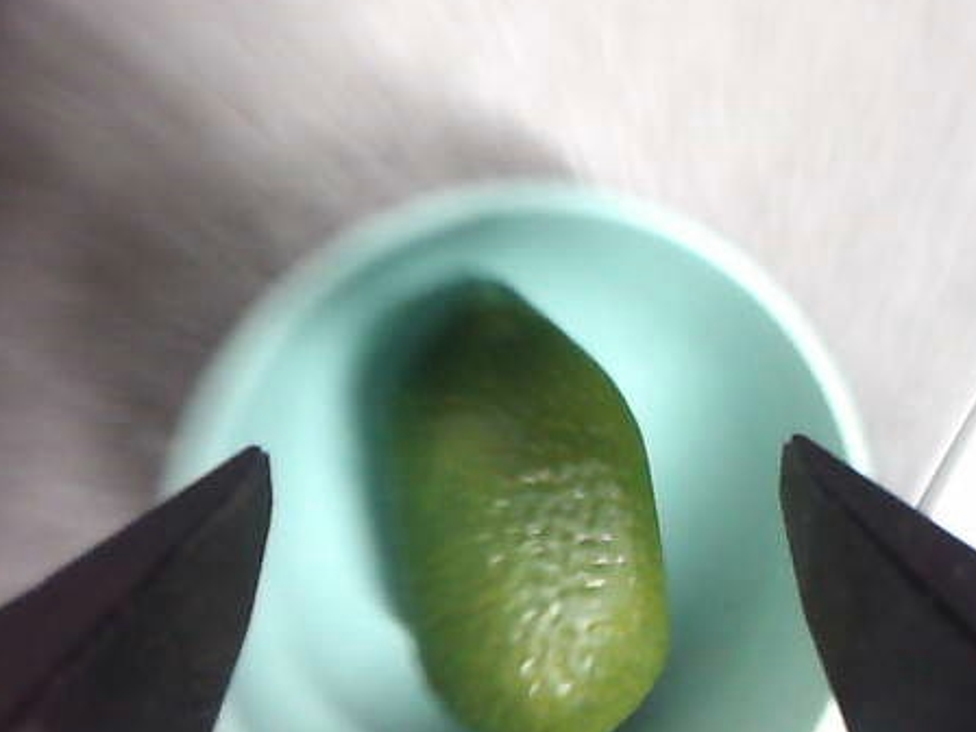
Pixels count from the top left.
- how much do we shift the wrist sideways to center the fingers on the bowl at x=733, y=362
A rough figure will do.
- 4 cm to the right
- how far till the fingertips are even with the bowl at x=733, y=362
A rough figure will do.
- 7 cm
